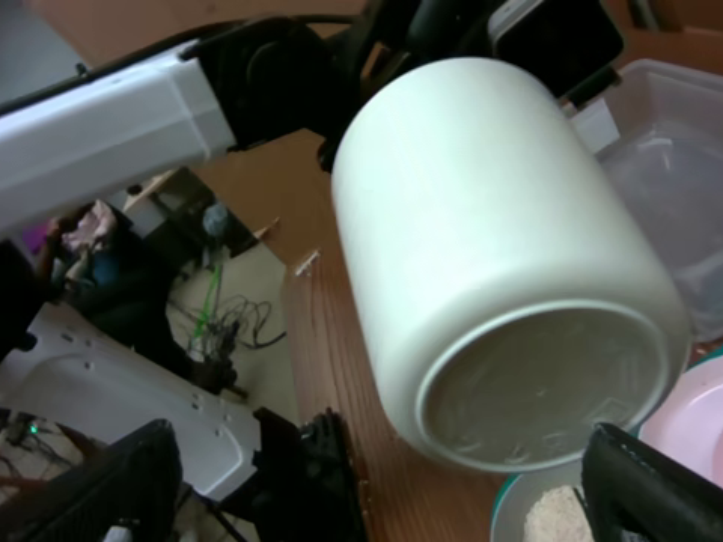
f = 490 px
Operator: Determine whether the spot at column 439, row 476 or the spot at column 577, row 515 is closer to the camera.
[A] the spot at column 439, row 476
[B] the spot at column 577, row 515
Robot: B
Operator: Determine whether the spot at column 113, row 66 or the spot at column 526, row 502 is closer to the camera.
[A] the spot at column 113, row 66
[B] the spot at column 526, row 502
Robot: A
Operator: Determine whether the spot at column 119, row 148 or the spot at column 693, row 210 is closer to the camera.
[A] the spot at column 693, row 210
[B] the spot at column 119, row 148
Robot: B
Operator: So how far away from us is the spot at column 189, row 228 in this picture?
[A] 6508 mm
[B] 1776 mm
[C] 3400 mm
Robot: C
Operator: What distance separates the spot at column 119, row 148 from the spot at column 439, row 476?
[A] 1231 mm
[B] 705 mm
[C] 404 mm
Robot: C
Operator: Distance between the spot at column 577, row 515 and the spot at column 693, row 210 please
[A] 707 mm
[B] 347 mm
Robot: B
